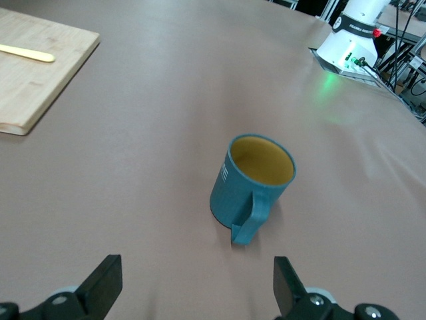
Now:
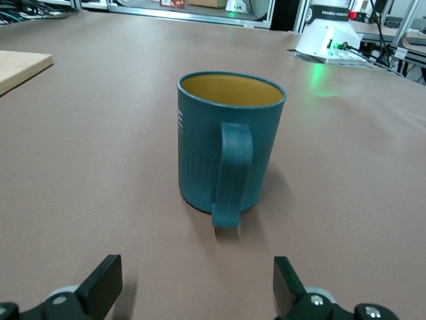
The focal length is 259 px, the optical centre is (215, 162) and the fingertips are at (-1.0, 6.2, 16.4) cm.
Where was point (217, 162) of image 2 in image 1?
[243, 206]
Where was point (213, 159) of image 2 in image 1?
[242, 205]
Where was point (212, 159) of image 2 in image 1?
[241, 204]
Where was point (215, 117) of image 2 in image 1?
[250, 186]
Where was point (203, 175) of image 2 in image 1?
[232, 209]
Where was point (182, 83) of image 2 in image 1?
[230, 147]
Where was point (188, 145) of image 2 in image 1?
[227, 191]
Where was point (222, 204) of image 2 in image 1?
[242, 234]
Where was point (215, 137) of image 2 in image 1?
[246, 195]
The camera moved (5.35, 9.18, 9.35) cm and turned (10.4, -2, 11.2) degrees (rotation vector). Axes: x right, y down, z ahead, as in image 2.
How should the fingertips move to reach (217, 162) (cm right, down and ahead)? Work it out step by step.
Same point in image 1: (243, 206)
Lens distortion: small
Corrected for the turn = (243, 206) rotated by (-10.4, 2, -11.2) degrees = (267, 249)
Shift in y = 249 - 162 = 87 px
Pixels from centre = 249 - 162 = 87 px
Depth = (focal length * move down - pixels from centre * move ahead) / shift = (259 * 9.18 - 87 * 9.35) / 87 = (2377.62 - 813.45) / 87 = 1564.17 / 87 = 18.0 cm
Right of the camera = (x - centre x) * depth / focal length = (217 - 215) * 18.0 / 259 = 0.1 cm
Down from the camera = (y - centre y) * depth / focal length = (162 - 162) * 18.0 / 259 = 0.0 cm
Offset = (right, down, depth) - fingertips = (0.1, 0.0, 18.0) - (-1.0, 6.2, 16.4) = (1.1, -6.2, 1.6) cm
If I closed now, would that point be between the fingertips? no
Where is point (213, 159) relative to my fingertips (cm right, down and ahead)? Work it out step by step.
Same point in image 1: (242, 205)
Lens distortion: small
Corrected for the turn = (242, 205) rotated by (-10.4, 2, -11.2) degrees = (266, 248)
Shift in y = 248 - 159 = 89 px
Pixels from centre = 248 - 162 = 86 px
Depth = (focal length * move down - pixels from centre * move ahead) / shift = (259 * 9.18 - 86 * 9.35) / 89 = (2377.62 - 804.1) / 89 = 1573.52 / 89 = 17.7 cm
Right of the camera = (x - centre x) * depth / focal length = (213 - 215) * 17.7 / 259 = -0.1 cm
Down from the camera = (y - centre y) * depth / focal length = (159 - 162) * 17.7 / 259 = -0.2 cm
Offset = (right, down, depth) - fingertips = (-0.1, -0.2, 17.7) - (-1.0, 6.2, 16.4) = (0.9, -6.4, 1.3) cm
If I closed now, would that point be between the fingertips? no
